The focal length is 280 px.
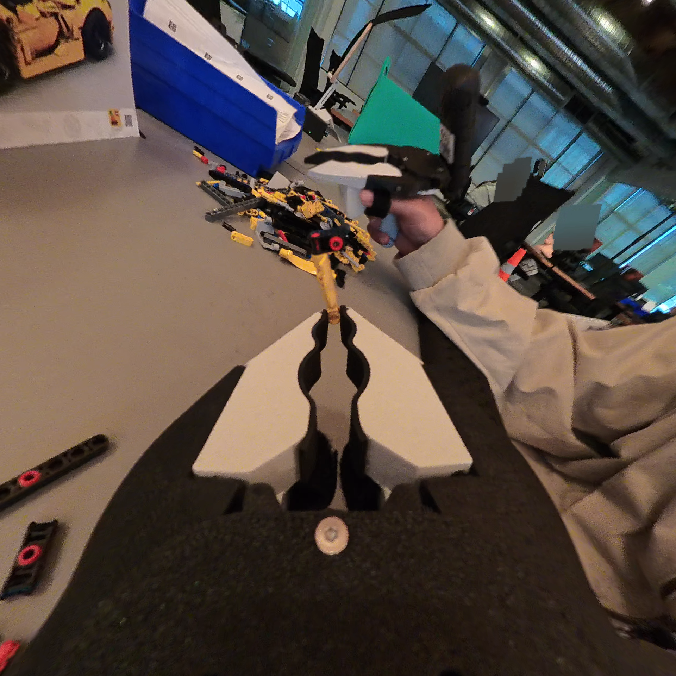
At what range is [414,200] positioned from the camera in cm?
34.5

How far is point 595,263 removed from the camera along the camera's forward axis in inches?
145.96

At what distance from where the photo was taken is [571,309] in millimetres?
3132

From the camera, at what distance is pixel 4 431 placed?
0.129m

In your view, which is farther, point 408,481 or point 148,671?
point 408,481

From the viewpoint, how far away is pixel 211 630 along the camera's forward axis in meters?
0.040

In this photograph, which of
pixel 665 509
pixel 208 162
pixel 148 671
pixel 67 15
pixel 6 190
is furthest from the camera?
pixel 208 162

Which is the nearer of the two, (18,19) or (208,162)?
(18,19)

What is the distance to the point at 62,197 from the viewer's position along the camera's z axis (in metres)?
0.235

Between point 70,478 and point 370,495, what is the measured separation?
0.162 meters

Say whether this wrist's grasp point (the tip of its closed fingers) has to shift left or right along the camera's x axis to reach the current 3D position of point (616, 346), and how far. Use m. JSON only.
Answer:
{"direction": "right", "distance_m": 0.342}

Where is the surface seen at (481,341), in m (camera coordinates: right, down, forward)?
(0.184, 0.005, 0.364)

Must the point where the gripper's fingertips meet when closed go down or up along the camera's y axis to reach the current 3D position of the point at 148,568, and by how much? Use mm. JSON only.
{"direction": "down", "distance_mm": 51}

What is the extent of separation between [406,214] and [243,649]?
38.5cm

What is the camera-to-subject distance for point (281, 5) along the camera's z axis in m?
4.464

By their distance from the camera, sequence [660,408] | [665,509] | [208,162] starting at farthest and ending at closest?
[208,162] > [660,408] > [665,509]

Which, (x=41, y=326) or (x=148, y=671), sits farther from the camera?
(x=41, y=326)

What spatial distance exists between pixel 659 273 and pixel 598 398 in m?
6.295

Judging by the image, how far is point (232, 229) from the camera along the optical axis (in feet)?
1.062

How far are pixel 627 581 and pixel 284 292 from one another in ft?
1.468

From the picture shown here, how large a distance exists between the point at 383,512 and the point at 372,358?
5.3cm

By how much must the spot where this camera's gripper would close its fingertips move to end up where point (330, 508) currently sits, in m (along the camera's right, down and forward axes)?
(-0.005, 0.121, 0.025)

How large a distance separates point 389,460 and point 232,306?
0.719 feet

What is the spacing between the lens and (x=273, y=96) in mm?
522

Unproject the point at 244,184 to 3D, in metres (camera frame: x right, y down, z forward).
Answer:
(-0.126, -0.207, 0.383)

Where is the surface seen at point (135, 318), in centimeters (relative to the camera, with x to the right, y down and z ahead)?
(-14.1, -1.4, 19.7)

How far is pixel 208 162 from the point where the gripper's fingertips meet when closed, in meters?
0.398
